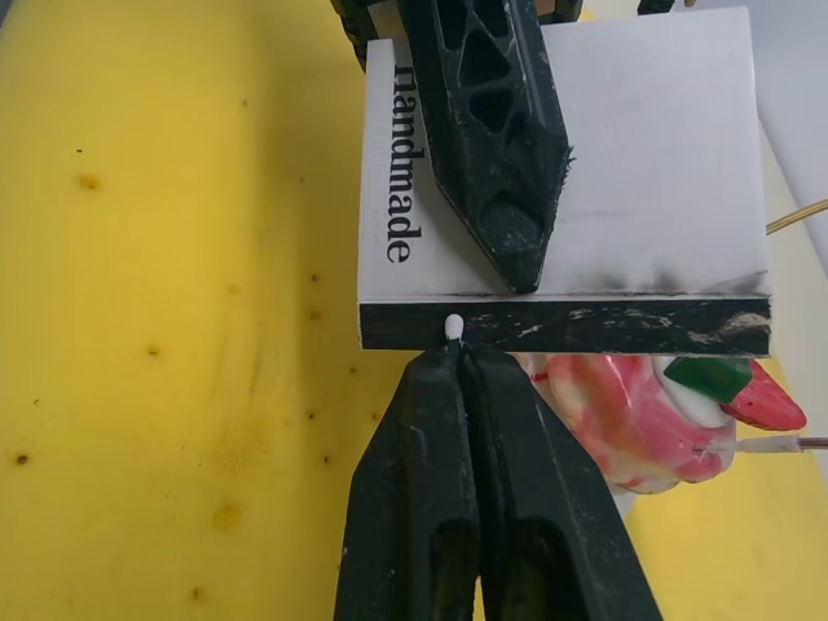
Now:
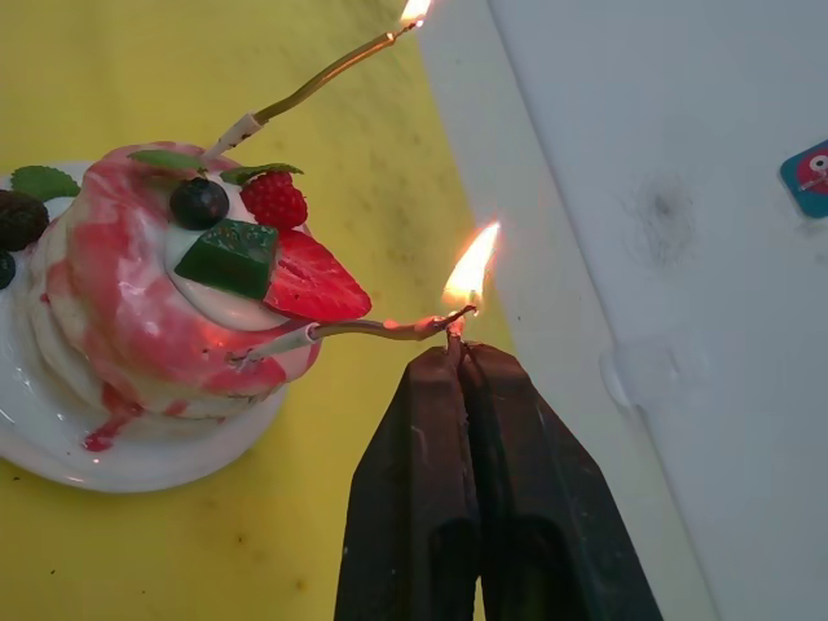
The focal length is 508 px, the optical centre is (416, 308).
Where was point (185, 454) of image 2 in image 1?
hidden
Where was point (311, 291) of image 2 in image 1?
[760, 401]
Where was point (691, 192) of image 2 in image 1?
out of view
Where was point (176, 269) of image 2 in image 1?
[665, 372]
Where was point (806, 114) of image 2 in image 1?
out of view
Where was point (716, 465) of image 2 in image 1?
out of view
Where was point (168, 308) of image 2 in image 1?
[660, 403]
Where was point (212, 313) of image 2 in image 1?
[691, 411]
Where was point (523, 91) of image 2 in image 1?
[783, 172]
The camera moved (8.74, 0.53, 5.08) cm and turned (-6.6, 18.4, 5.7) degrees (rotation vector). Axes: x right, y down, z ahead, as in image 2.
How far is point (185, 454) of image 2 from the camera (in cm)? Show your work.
Match in image 1: hidden, so can't triangulate
Depth ≈ 17.0 cm
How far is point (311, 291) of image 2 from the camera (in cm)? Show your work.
Match in image 1: (760, 401)
Lens distortion: small
With the camera's turn undone = (760, 401) rotated by (6.6, -18.4, -5.7) degrees = (560, 310)
Disparity in x = 560 - 311 = 249 px
Pixels from centre = 560 - 416 = 144 px
Depth = (focal length · move right - pixels from centre · move ahead) / disparity = (508 · 8.74 - 144 · 5.08) / 249 = (4439.92 - 731.52) / 249 = 3708.4 / 249 = 14.9 cm
